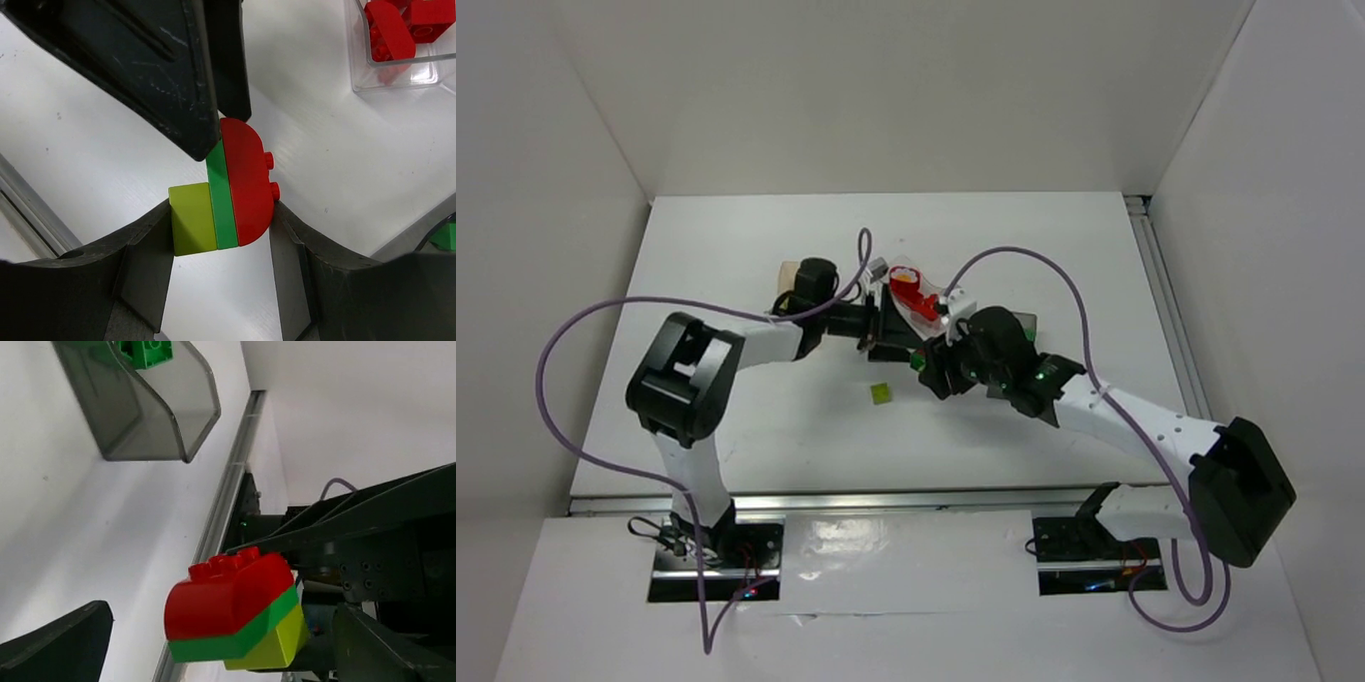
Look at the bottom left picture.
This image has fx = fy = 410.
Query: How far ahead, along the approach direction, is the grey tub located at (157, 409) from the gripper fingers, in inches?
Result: 5.6 inches
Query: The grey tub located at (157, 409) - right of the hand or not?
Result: no
